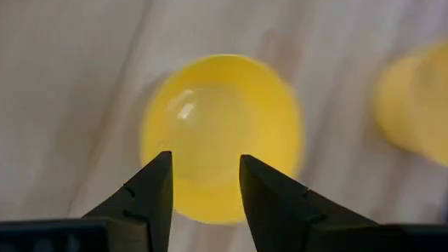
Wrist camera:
Compared with the jaws, the mid-table bowl at column 221, row 136 is off to the right.
Depth-wise, along the approach, the mid-table bowl at column 221, row 136 lies in front of the fingers by 12 centimeters.
